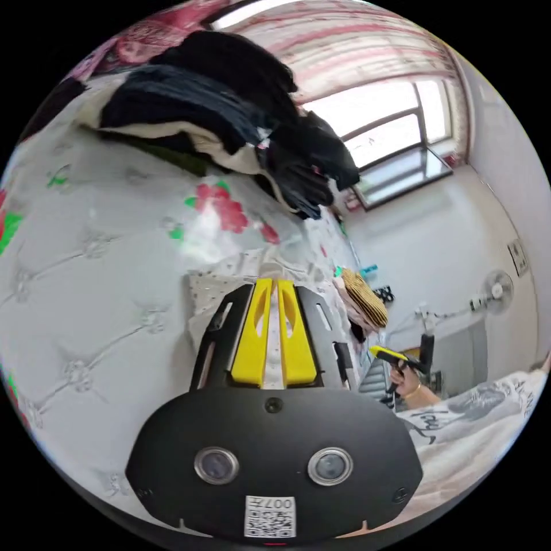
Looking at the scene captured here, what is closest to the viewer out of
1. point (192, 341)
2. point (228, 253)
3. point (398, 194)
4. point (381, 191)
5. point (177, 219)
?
point (192, 341)

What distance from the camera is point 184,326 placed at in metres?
0.220

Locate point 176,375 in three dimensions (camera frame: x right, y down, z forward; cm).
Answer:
(-14.3, 13.4, 18.0)

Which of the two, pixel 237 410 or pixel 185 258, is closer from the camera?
pixel 237 410

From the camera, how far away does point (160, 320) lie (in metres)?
0.193

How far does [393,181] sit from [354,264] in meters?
1.666

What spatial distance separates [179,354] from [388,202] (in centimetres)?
287.1

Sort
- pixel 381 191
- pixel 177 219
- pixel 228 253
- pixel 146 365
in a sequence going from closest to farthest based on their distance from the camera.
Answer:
pixel 146 365
pixel 177 219
pixel 228 253
pixel 381 191

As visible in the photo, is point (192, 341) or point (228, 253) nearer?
point (192, 341)

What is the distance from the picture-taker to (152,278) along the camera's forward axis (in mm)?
202

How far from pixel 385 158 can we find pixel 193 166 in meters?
2.827

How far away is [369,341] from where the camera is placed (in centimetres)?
126.6

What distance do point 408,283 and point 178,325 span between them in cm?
263.6

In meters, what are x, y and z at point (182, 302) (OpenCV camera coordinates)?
(-0.151, 0.034, 0.232)

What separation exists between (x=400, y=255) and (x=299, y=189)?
2150 millimetres

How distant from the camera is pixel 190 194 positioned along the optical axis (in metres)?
0.310

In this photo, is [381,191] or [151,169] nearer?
[151,169]

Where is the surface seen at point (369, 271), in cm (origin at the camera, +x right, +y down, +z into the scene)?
(133.2, -13.7, 212.8)

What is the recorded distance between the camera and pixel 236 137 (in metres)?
0.328

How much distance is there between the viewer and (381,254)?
2.155 metres

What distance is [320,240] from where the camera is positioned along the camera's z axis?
3.371 feet

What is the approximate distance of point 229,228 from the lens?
1.255ft
